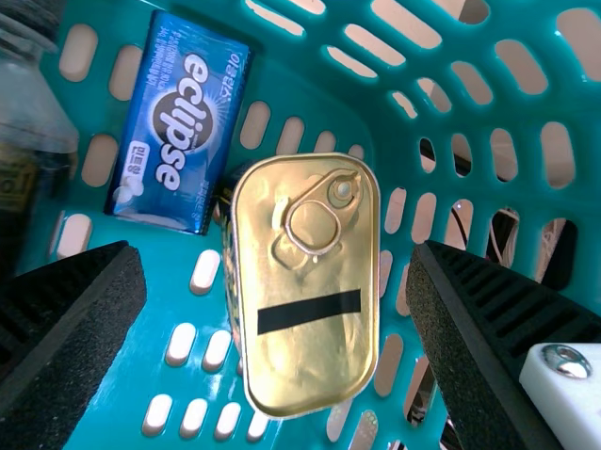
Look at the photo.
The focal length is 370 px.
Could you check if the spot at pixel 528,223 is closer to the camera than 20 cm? yes
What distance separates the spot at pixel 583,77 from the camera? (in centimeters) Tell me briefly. The camera is separated from the spot at pixel 583,77 by 9.6 cm.
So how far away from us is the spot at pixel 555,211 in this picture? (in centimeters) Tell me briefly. The spot at pixel 555,211 appears at a camera distance of 11.1 cm.
